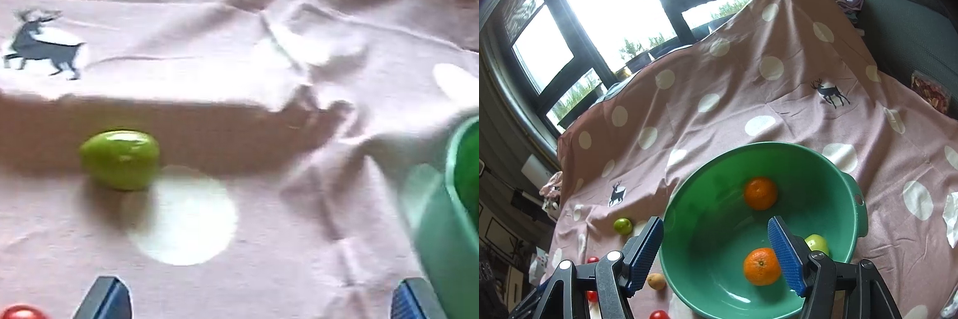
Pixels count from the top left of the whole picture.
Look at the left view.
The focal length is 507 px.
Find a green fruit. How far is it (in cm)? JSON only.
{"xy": [118, 159], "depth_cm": 27.5}
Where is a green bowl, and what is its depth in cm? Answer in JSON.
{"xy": [463, 245], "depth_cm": 23.1}
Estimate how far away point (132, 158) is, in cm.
27.8
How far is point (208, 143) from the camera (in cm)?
32.0
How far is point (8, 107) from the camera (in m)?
0.270
